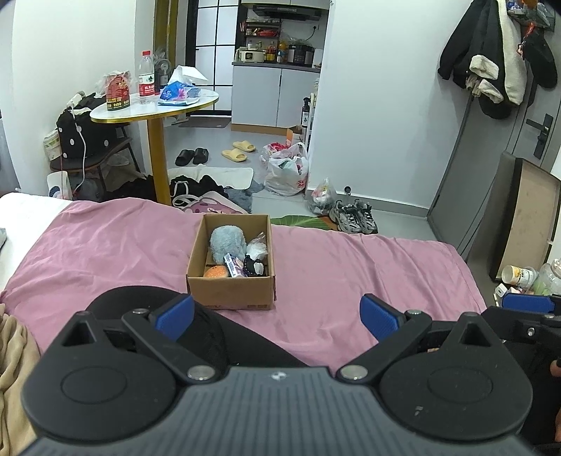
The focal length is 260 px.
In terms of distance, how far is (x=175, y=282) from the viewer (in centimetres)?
50.9

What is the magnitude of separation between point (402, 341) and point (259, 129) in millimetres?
2658

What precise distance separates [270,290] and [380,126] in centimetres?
127.9

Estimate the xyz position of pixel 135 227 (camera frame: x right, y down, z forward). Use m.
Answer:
(-0.374, -0.019, 0.620)

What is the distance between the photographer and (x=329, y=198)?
4.738 ft

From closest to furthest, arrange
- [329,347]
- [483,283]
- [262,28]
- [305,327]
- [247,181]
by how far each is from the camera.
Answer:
1. [329,347]
2. [305,327]
3. [483,283]
4. [247,181]
5. [262,28]

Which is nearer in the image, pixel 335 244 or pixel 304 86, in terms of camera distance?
pixel 335 244

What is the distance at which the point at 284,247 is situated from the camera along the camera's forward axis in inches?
24.52

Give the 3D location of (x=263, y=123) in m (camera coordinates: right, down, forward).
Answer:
(-0.137, -1.111, 2.456)

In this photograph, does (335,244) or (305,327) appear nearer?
(305,327)

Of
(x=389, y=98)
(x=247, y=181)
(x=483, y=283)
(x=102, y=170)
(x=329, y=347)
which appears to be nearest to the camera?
(x=329, y=347)

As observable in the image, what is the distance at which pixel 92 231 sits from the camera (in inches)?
23.23

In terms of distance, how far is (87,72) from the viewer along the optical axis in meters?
0.984

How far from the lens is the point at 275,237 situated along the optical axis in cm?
64.6

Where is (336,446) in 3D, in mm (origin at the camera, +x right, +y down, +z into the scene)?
(11, 41, 37)

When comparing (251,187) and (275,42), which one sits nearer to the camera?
(251,187)

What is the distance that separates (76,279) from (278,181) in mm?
1275

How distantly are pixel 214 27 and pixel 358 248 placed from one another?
2931mm

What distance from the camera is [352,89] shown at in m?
1.216

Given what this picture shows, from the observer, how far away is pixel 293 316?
0.473m

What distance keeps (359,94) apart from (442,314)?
120.5cm

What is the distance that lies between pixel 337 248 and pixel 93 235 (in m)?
0.648

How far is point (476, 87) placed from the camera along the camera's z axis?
31.92 inches
